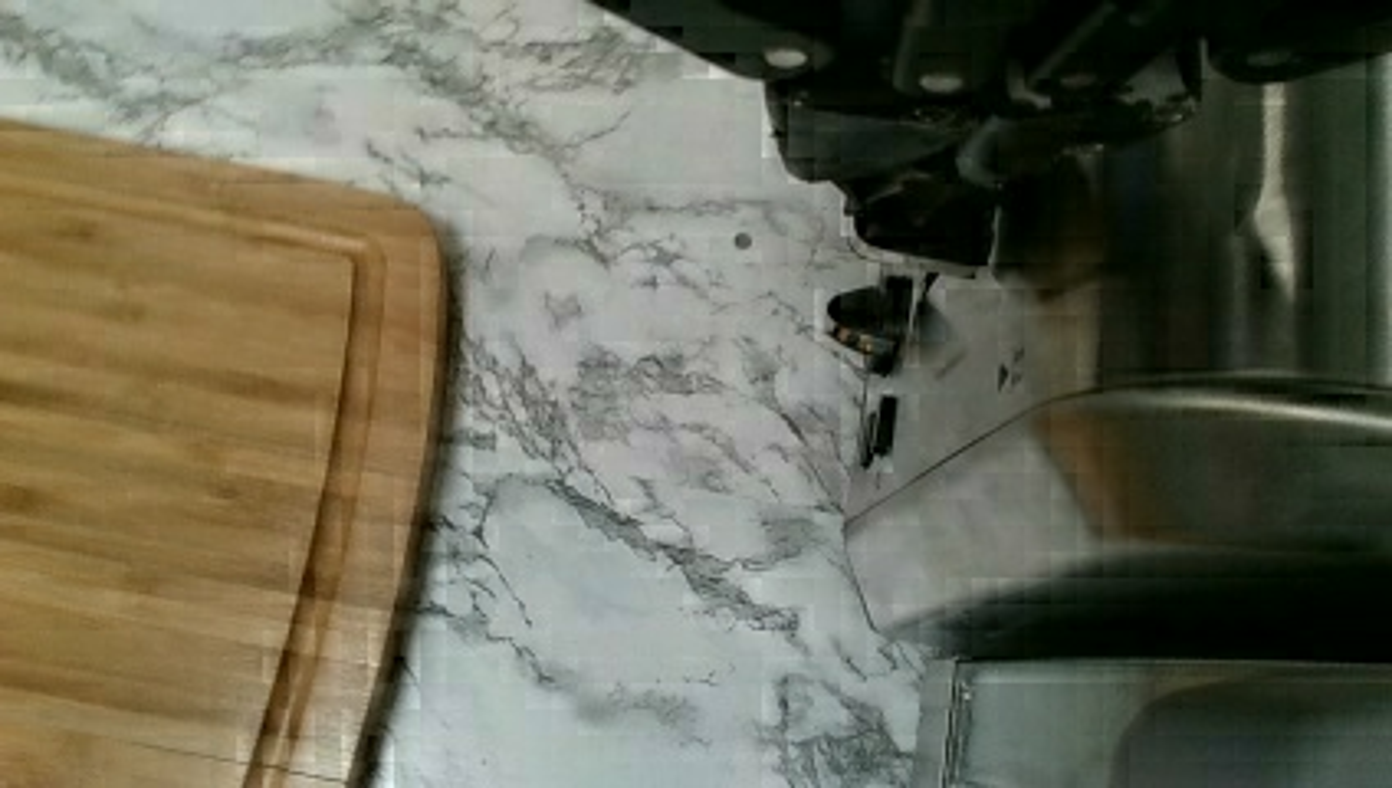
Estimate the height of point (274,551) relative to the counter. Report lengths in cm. 1.8 centimetres
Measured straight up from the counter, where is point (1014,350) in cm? 14.7 centimetres
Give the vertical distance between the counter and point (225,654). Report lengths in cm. 1.9 centimetres
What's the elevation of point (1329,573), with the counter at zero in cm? 17.1 centimetres
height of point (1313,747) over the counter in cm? 22.1 centimetres
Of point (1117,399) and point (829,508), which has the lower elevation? Point (829,508)
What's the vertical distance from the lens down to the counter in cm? 30.7 centimetres
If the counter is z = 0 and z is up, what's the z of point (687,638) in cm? 0.0 centimetres
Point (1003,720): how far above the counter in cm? 8.6 centimetres
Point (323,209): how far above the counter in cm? 1.9 centimetres
